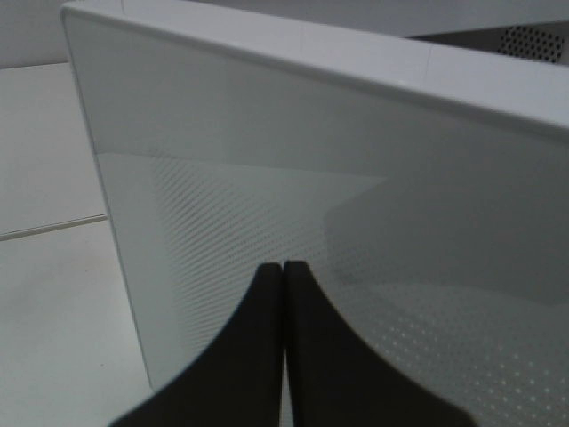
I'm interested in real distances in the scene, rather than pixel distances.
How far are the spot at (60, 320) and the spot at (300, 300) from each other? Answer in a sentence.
I get 356 mm.
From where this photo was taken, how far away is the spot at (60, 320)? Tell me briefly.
About 380 mm.
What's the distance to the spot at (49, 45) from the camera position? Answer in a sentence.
Its depth is about 947 mm.
